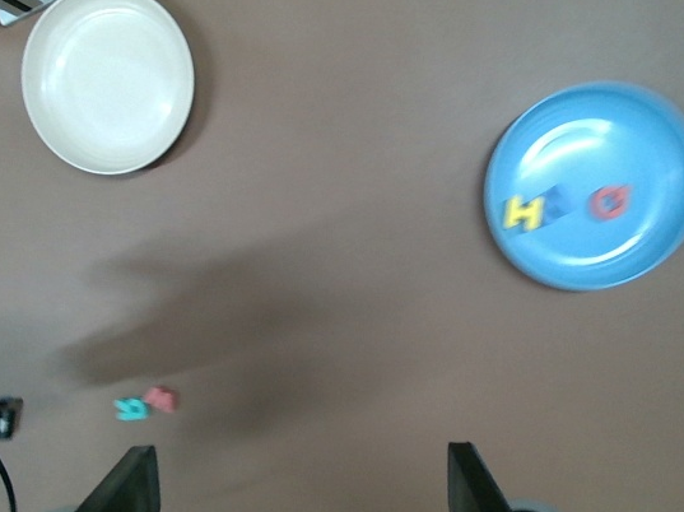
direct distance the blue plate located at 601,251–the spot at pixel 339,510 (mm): 413
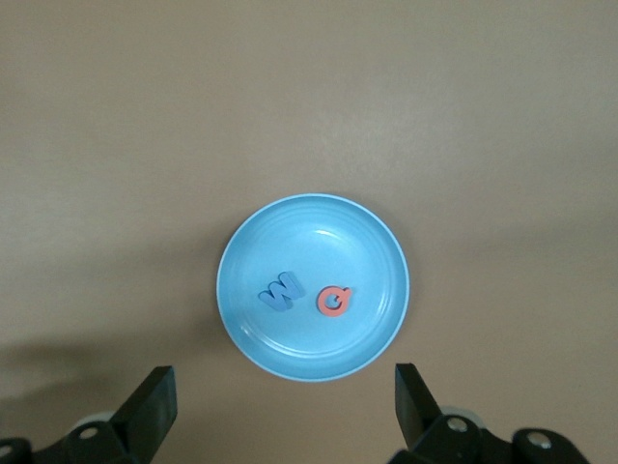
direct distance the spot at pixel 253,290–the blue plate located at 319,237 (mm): 90
